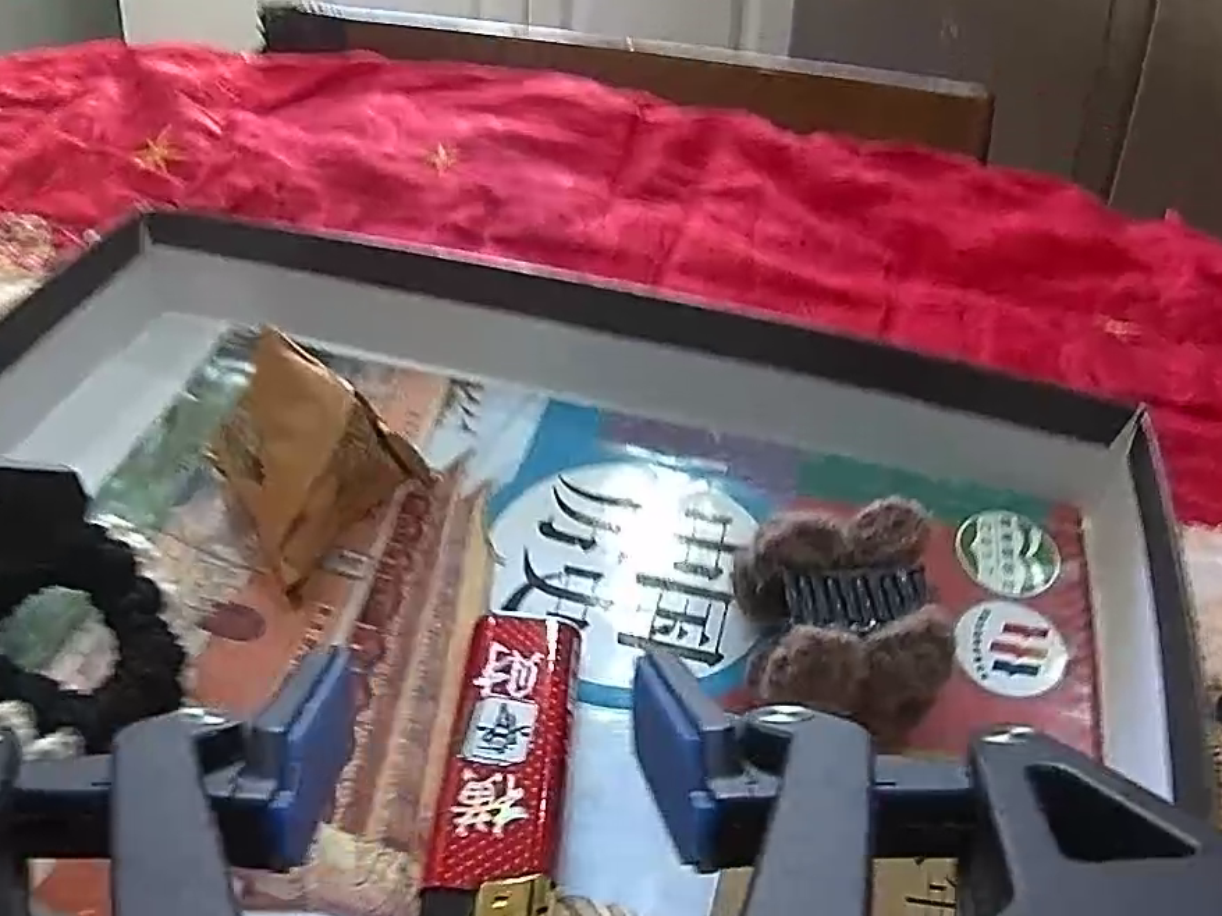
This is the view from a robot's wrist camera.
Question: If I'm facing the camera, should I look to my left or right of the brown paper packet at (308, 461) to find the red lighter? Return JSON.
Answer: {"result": "left"}

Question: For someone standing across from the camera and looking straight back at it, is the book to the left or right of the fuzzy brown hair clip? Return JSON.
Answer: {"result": "right"}

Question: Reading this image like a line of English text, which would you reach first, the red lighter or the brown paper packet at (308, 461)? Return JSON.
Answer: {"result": "the brown paper packet"}

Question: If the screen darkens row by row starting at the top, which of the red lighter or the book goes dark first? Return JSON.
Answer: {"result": "the book"}

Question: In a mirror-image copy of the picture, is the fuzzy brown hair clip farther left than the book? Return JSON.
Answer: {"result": "yes"}

